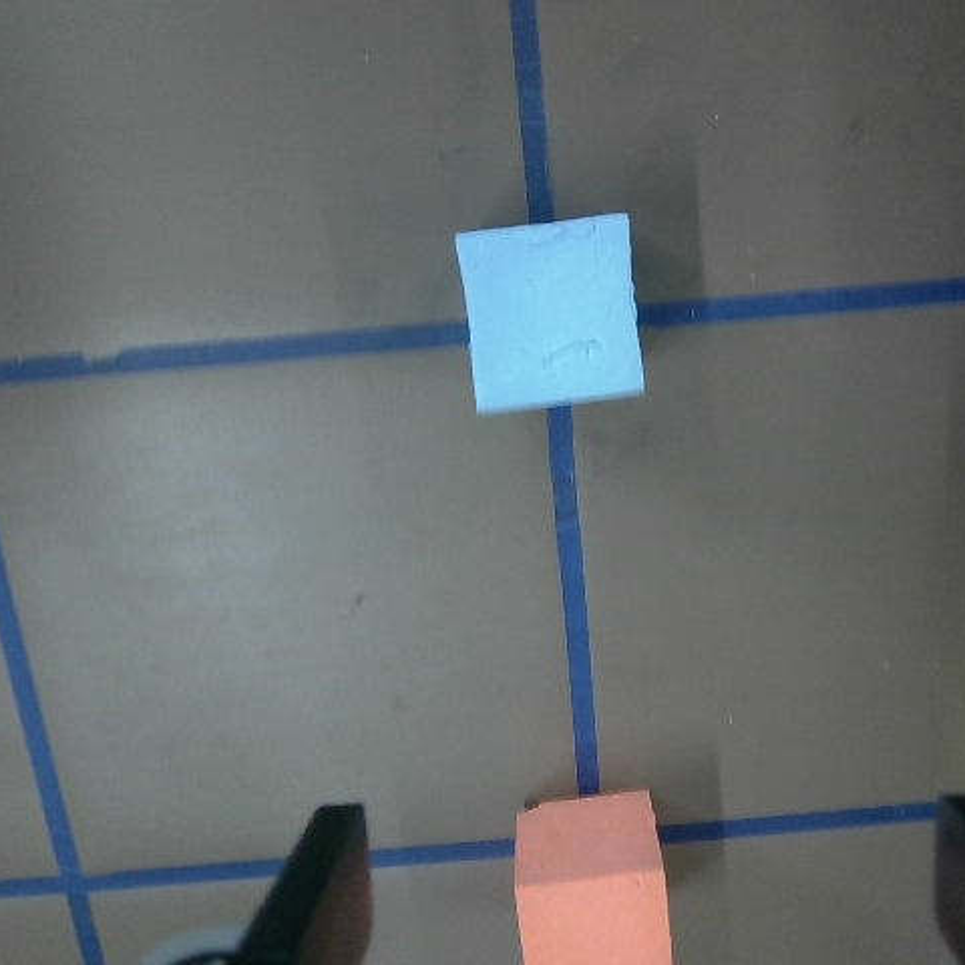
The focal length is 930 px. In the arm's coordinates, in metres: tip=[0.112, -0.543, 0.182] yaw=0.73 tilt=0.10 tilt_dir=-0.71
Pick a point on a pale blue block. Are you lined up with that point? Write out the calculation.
Pale blue block: at (547, 286)
Going straight down, the gripper lands at: (603, 534)
Gap right in the picture ≈ -0.019 m
Gap up in the picture ≈ 0.093 m
Picture right, in the arm's axes = (cos(yaw), sin(yaw)) = (cos(0.73), sin(0.73)) = (0.745, 0.667)
Picture up, in the arm's axes = (-sin(yaw), cos(yaw)) = (-0.667, 0.745)
Move = gap right × picture right + gap up × picture up = -0.019 × (0.745, 0.667) + 0.093 × (-0.667, 0.745) = (-0.076, 0.057) m
New position = tip + move = (0.112, -0.543) + (-0.076, 0.057) = (0.036, -0.486) m
Distance to move = √((-0.076)² + 0.057²) = 0.095 m
Lined up (within 0.02 m)? 0.095 ≥ 0.02, so no
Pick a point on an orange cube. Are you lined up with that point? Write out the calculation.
Orange cube: at (588, 855)
Going straight down, the gripper lands at: (603, 534)
Gap right in the picture ≈ -0.008 m
Gap up in the picture ≈ -0.131 m
Picture right, in the arm's axes = (cos(yaw), sin(yaw)) = (cos(0.73), sin(0.73)) = (0.745, 0.667)
Picture up, in the arm's axes = (-sin(yaw), cos(yaw)) = (-0.667, 0.745)
Move = gap right × picture right + gap up × picture up = -0.008 × (0.745, 0.667) + (-0.131) × (-0.667, 0.745) = (0.081, -0.103) m
New position = tip + move = (0.112, -0.543) + (0.081, -0.103) = (0.193, -0.646) m
Distance to move = √(0.081² + (-0.103)²) = 0.131 m
Lined up (within 0.02 m)? 0.131 ≥ 0.02, so no
